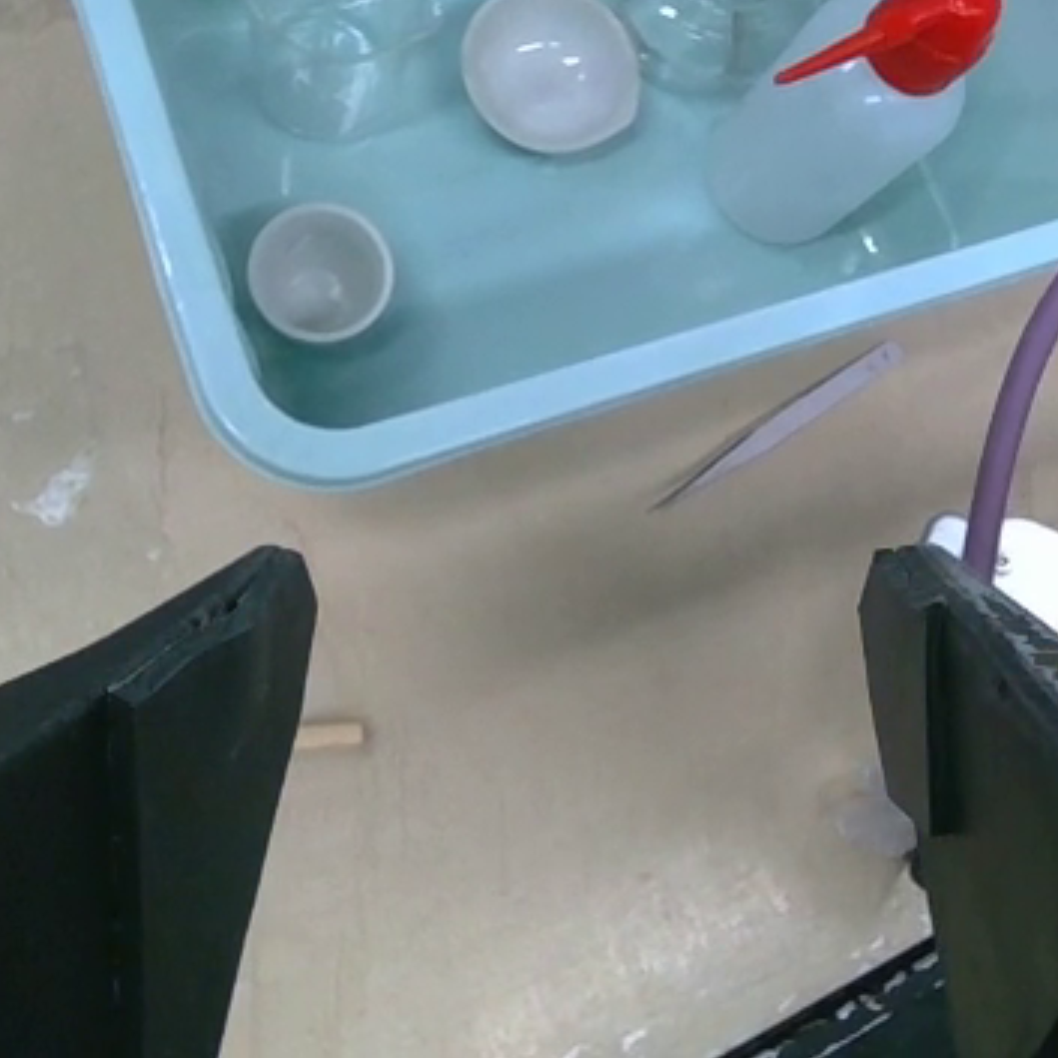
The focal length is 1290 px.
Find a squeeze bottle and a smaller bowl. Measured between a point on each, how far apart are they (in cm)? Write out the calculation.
Squeeze bottle: pixel (843, 121), depth ≈ 41.4 cm
Smaller bowl: pixel (552, 82), depth ≈ 47.3 cm
Gap in the image plane ≈ 10.2 cm
Depth gap = 47.3 - 41.4 = 5.9 cm
Straight-line distance = √(gap in the image plane² + depth gap²) = √(10.2² + 5.9²) = 11.8 cm
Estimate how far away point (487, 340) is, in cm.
45.6
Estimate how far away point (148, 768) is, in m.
0.100
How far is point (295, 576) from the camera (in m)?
0.139
